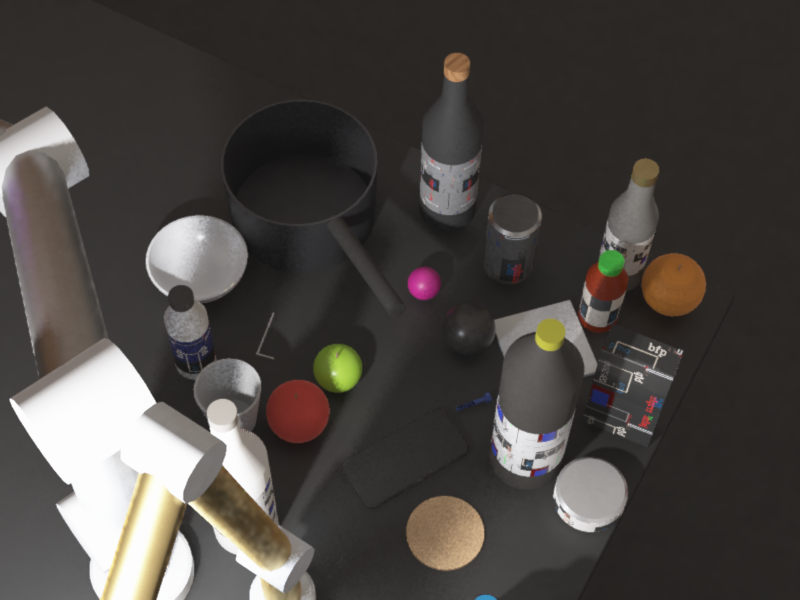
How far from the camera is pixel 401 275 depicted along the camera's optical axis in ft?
6.186

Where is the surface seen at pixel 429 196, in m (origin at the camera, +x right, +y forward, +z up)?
(0.038, 1.869, 0.135)

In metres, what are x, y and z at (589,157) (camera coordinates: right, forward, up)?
(0.414, 3.141, 0.312)

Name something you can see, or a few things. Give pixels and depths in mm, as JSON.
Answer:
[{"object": "ball", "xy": [424, 283], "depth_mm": 1833}, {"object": "bottle", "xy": [535, 406], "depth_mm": 1542}]

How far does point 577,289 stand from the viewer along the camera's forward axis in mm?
1877

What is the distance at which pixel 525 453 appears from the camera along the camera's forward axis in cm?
164.5

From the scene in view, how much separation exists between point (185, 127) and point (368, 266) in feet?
1.397

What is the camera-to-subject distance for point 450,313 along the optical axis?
5.885 ft

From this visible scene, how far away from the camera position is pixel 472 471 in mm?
1744

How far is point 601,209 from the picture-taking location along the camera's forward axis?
3.071m

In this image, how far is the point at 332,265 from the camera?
1.888 m

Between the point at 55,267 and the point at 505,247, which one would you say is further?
the point at 505,247

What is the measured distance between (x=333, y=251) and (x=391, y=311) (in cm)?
19.5

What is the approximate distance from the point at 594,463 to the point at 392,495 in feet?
0.800

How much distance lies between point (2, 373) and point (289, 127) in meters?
0.493

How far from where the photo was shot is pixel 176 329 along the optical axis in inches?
67.07

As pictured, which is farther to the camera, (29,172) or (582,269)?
(582,269)

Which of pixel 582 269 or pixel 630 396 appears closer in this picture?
pixel 630 396
